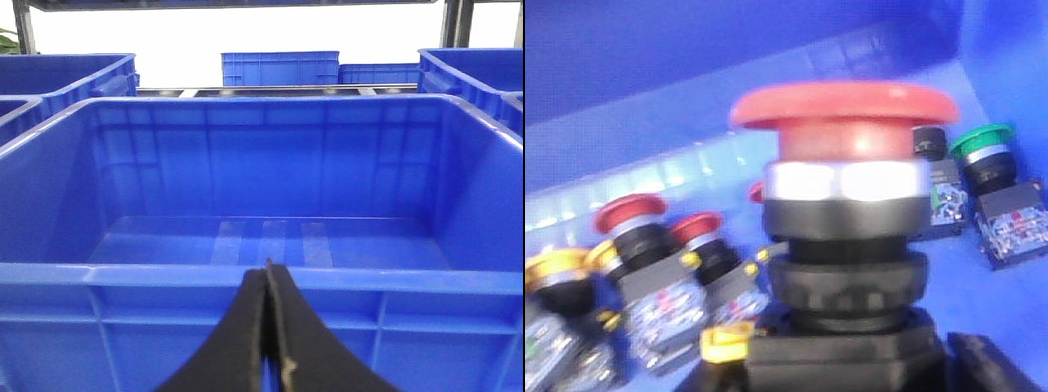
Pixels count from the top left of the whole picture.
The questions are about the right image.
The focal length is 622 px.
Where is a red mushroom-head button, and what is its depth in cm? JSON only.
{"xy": [842, 104], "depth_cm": 8.8}
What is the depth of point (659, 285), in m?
0.300
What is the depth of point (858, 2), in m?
0.390
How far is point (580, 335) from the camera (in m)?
0.306
